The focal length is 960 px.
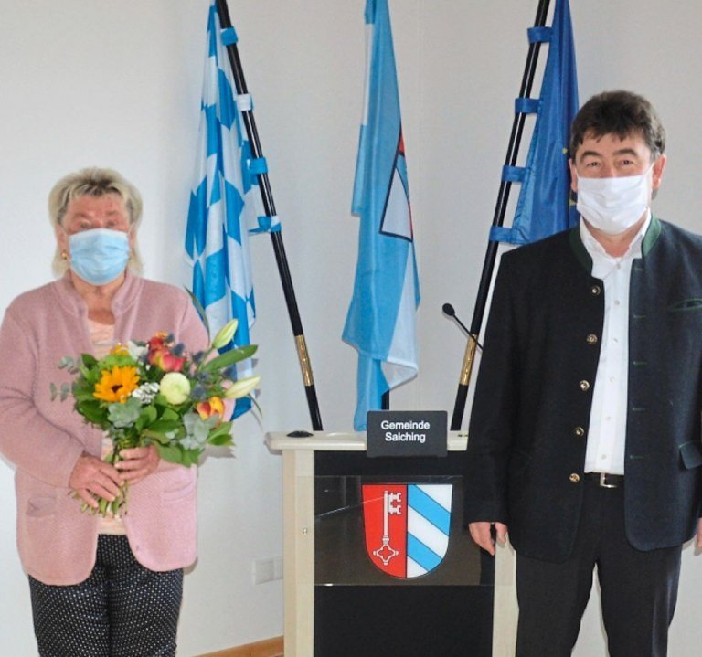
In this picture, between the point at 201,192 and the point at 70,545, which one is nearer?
the point at 70,545

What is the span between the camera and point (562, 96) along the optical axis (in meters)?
3.06

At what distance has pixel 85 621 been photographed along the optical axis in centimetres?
207

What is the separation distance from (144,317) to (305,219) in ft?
4.85

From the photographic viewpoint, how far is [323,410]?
3672mm

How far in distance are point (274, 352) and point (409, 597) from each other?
109 cm

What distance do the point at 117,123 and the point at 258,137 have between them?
1.49 feet

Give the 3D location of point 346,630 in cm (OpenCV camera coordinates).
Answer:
(-1, 88, 282)

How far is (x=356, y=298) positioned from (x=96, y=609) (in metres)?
1.50

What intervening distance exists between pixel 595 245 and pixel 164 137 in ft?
5.82

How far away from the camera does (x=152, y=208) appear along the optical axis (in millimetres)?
3205

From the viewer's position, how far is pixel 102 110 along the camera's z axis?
307 cm

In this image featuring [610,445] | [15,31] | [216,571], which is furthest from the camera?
[216,571]

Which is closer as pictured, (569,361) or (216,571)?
(569,361)

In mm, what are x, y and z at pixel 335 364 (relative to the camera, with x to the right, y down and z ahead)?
(-61, 137, 3697)

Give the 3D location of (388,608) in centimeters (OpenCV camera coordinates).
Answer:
(11, 82, 282)

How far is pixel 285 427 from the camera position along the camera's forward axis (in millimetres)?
3561

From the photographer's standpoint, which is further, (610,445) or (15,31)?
(15,31)

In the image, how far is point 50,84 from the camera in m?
2.95

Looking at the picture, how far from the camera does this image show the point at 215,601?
3.42 metres

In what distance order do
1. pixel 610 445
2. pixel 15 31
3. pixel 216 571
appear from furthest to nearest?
pixel 216 571, pixel 15 31, pixel 610 445

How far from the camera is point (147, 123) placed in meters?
3.17

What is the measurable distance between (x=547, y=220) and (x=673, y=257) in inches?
46.9
